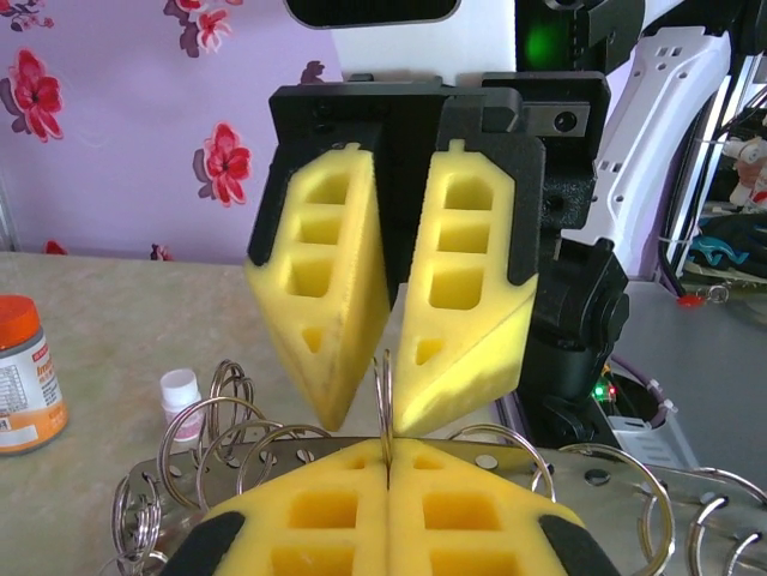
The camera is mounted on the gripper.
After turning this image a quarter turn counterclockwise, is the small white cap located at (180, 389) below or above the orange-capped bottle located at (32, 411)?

above

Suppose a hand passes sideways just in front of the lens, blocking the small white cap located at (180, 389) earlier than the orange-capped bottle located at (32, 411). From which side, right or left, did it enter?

right

